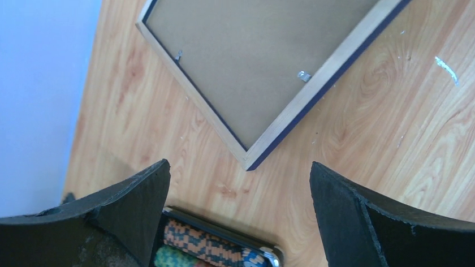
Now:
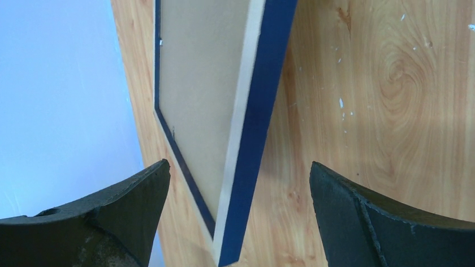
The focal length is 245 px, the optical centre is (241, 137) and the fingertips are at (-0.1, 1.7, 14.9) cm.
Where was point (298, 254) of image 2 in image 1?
[233, 187]
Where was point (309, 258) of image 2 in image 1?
[243, 191]
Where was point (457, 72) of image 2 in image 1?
[414, 84]
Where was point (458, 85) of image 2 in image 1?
[411, 92]
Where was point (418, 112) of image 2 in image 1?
[379, 101]
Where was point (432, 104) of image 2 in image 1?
[391, 98]
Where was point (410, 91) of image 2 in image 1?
[381, 85]
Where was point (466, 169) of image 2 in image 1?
[389, 148]
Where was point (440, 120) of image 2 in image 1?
[390, 112]
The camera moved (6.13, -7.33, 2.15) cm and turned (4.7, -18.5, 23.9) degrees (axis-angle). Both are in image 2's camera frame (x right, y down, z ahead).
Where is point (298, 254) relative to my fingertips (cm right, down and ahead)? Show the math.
Same point in image 1: (233, 187)
Lens distortion: small
With the camera's turn undone = (233, 187) rotated by (-4.7, 18.5, -23.9) degrees = (340, 193)
Shift in y = 193 − 254 = -61 px
Pixels from centre = 193 − 137 = 56 px
Depth = (focal length × move down − pixels from centre × move ahead) ÷ shift = (245 × (-7.33) − 56 × 2.15) ÷ (-61) = (-1795.85 − 120.4) ÷ (-61) = -1916.25 ÷ (-61) = 31.4 cm
Right of the camera ≈ 7.4 cm
Down from the camera ≈ 15.3 cm
From the fingertips = (right, down, depth) − fingertips = (7.4, 15.3, 31.4) − (-0.1, 1.7, 14.9) = (7.5, 13.6, 16.5) cm
Is that point where the fingertips would close? no
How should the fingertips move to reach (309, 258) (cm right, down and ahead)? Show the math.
Same point in image 1: (243, 191)
Lens distortion: small
With the camera's turn undone = (243, 191) rotated by (-4.7, 18.5, -23.9) degrees = (353, 193)
Shift in y = 193 − 258 = -65 px
Pixels from centre = 193 − 137 = 56 px
Depth = (focal length × move down − pixels from centre × move ahead) ÷ shift = (245 × (-7.33) − 56 × 2.15) ÷ (-65) = (-1795.85 − 120.4) ÷ (-65) = -1916.25 ÷ (-65) = 29.5 cm
Right of the camera ≈ 8.3 cm
Down from the camera ≈ 14.7 cm
From the fingertips = (right, down, depth) − fingertips = (8.3, 14.7, 29.5) − (-0.1, 1.7, 14.9) = (8.4, 13.0, 14.6) cm
Is that point where the fingertips would close? no
